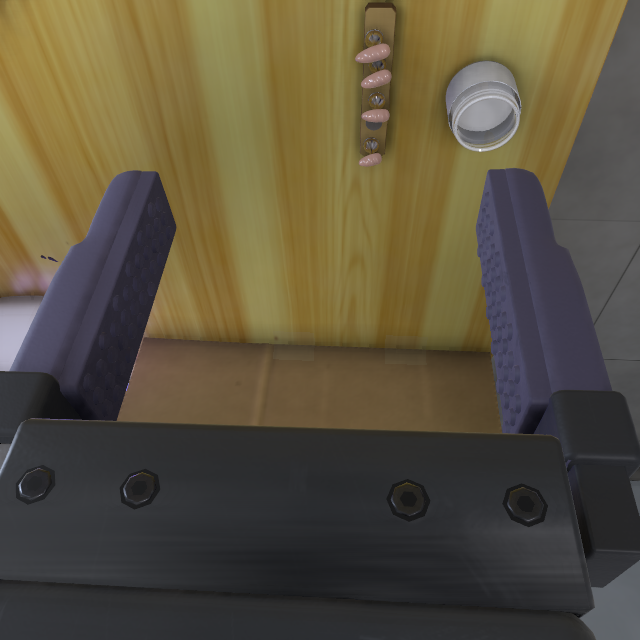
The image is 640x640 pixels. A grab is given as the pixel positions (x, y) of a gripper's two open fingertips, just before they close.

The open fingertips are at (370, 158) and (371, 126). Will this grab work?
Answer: Yes

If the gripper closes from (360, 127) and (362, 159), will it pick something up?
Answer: Yes

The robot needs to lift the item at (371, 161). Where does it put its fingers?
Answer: [[367, 167], [373, 115]]

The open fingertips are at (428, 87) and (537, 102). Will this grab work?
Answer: Yes

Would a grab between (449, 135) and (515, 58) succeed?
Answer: Yes

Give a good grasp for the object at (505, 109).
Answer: [[434, 114], [533, 83]]

